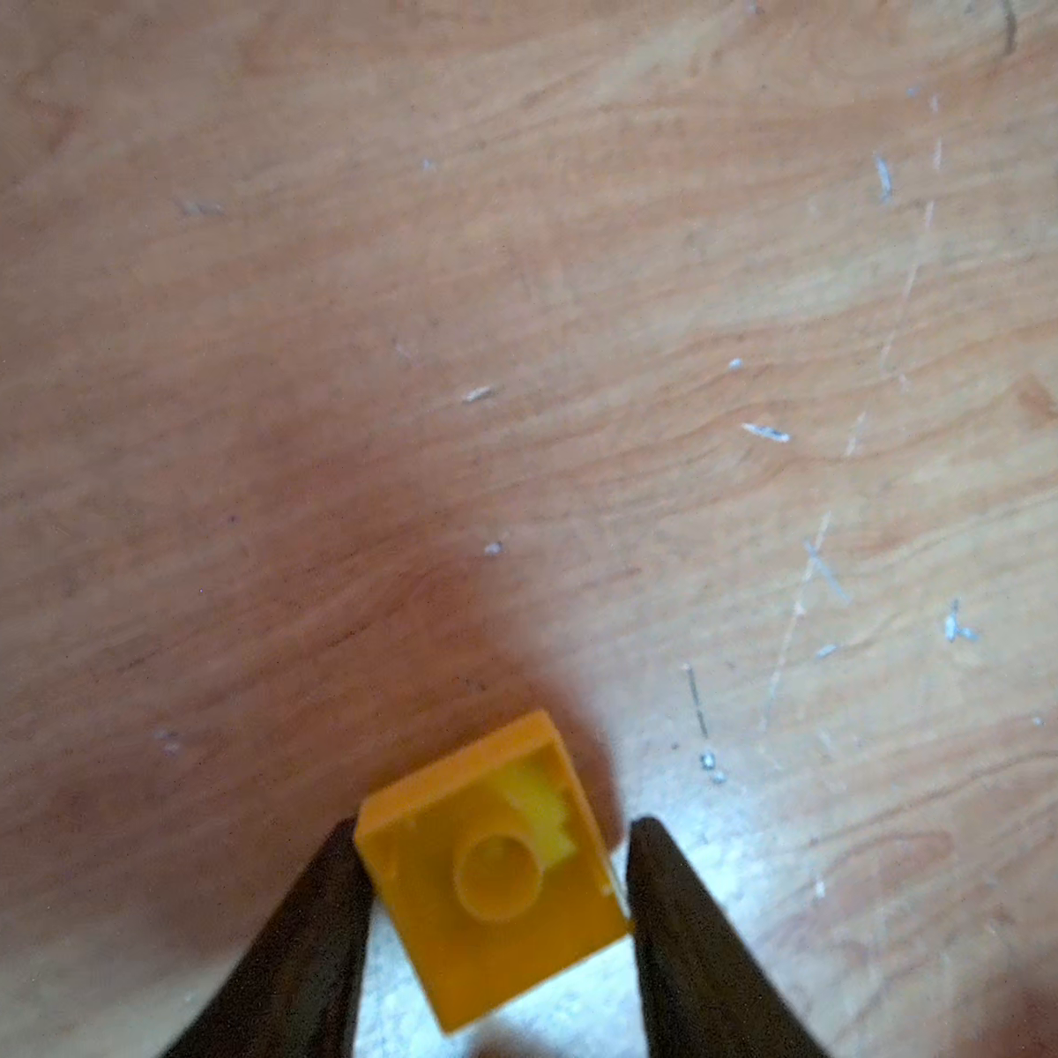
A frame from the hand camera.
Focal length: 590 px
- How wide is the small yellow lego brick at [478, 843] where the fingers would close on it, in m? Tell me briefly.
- To fit around the small yellow lego brick at [478, 843], the fingers should spread 0.032 m.
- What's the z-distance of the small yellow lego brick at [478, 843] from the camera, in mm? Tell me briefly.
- Along the camera's viewing axis, the small yellow lego brick at [478, 843] is 84 mm out.
